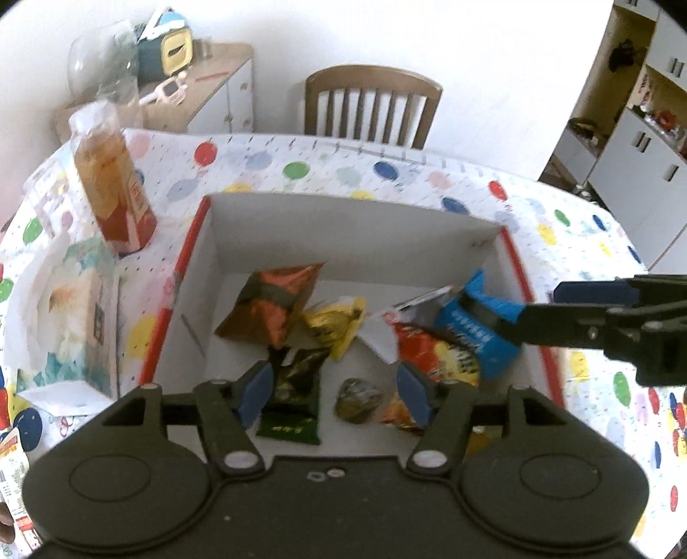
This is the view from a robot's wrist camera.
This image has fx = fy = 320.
The point at <316, 327> vs the point at <399, 280>, which is nearer the lens?

the point at <316, 327>

Which of the point at <164, 125> and the point at <542, 59> is the camera farther from?

the point at <542, 59>

Between the point at <265, 483> and the point at <444, 173>, which is nearer the lens?

the point at <265, 483>

Where along the depth axis is the point at <409, 541>, counting from the camera?

approx. 1.5 inches

